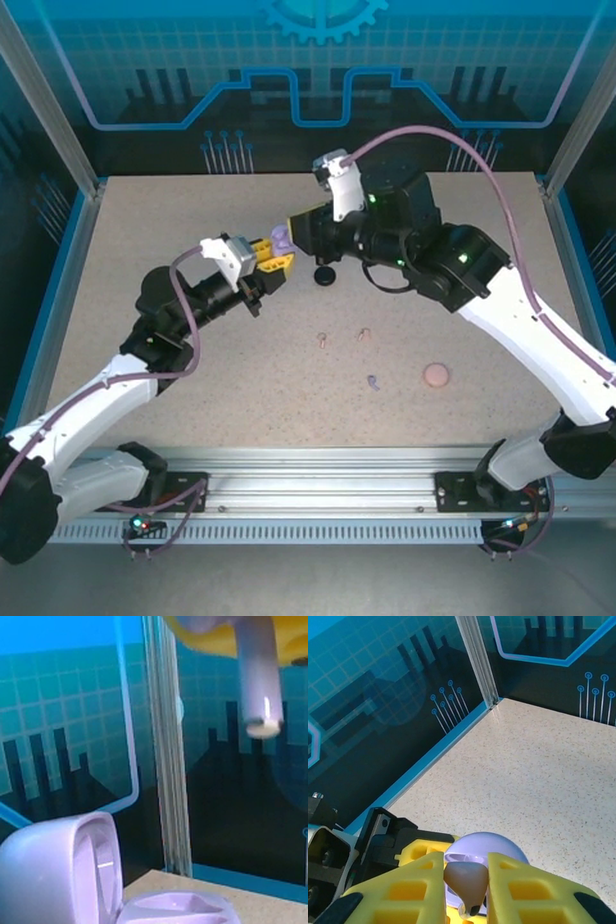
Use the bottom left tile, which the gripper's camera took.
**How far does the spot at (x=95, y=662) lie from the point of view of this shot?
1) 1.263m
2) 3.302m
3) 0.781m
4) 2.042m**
3

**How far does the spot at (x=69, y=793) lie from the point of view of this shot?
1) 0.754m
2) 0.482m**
1

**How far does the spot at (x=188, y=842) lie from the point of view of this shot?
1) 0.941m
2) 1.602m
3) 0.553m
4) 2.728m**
1

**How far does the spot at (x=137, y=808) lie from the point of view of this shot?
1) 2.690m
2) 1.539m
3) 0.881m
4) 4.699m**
3

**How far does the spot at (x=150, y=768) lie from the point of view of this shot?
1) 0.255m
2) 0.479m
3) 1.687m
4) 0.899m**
4

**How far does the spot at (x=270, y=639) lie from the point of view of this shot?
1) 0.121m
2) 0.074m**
2

